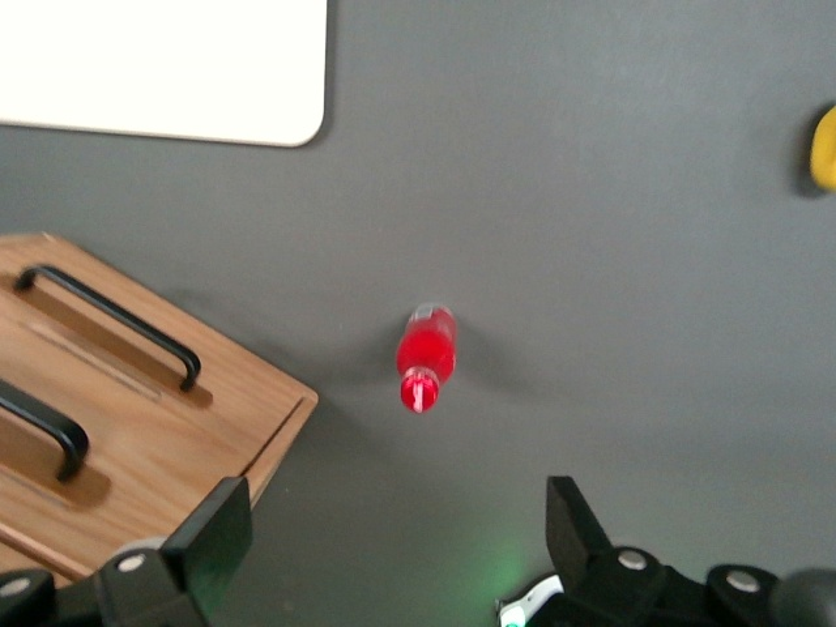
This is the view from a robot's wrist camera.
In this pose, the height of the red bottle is 0.19 m.
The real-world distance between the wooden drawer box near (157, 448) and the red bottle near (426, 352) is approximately 0.21 m.
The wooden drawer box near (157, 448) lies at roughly 0.36 m from the camera.
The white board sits 0.48 m from the camera.
